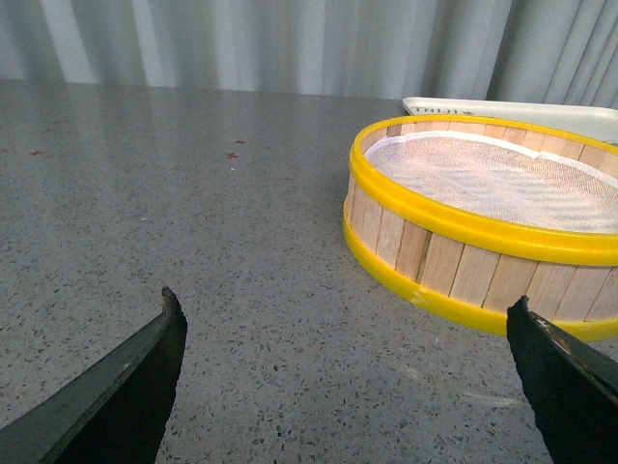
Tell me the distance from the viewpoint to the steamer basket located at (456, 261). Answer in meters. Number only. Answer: 0.205
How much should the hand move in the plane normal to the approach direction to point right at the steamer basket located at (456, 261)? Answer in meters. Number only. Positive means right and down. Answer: [+0.070, +0.044]
